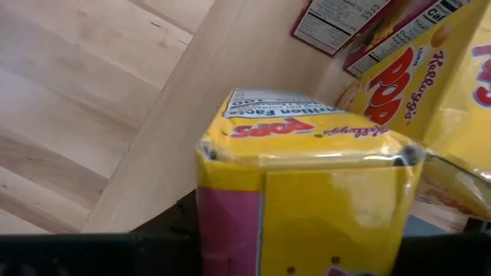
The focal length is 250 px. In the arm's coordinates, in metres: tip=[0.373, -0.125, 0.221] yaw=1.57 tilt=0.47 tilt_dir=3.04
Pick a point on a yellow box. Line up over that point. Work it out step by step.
Yellow box: pixel (308, 191)
Where the gripper would land: (273, 180)
Gap right in the picture: about -0.002 m
Gap up in the picture: about 0.002 m
Picture right, in the arm's axes = (cos(yaw), sin(yaw)) = (cos(1.57), sin(1.57)) = (0.001, 1.000)
Picture up, in the arm's axes = (-sin(yaw), cos(yaw)) = (-1.000, 0.001)
Move = gap right * picture right + gap up * picture up = -0.002 * (0.001, 1.000) + 0.002 * (-1.000, 0.001) = (-0.002, -0.002) m
Target = tip + move = (0.373, -0.125) + (-0.002, -0.002) = (0.371, -0.127) m
Distance to move = sqrt((-0.002)^2 + (-0.002)^2) = 0.003 m
Lined up to begin with (within 0.02 m)? 0.003 < 0.02, so yes
